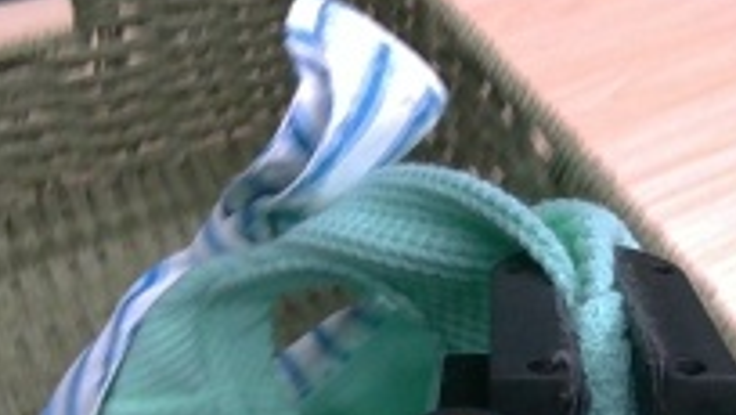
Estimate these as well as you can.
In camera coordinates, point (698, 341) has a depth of 0.080 m.
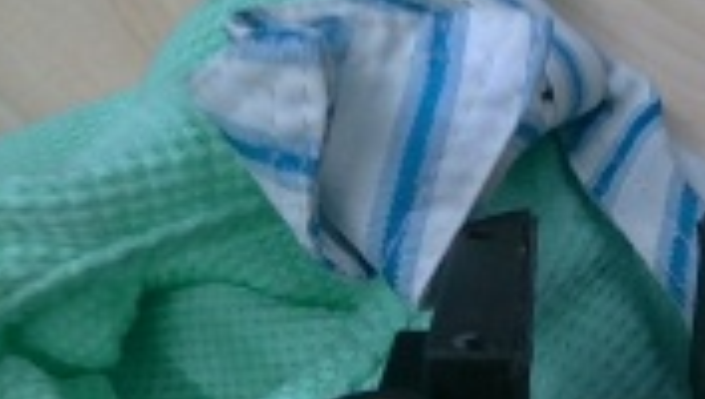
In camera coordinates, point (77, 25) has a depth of 0.207 m.
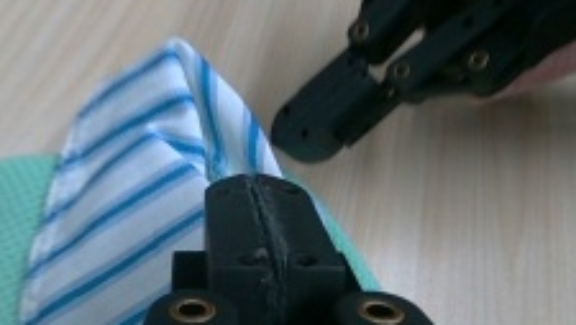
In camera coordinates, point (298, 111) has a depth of 0.195 m.
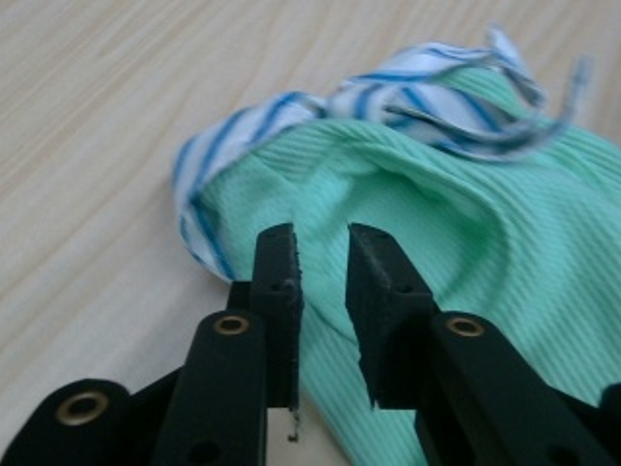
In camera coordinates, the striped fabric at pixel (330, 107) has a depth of 0.151 m.
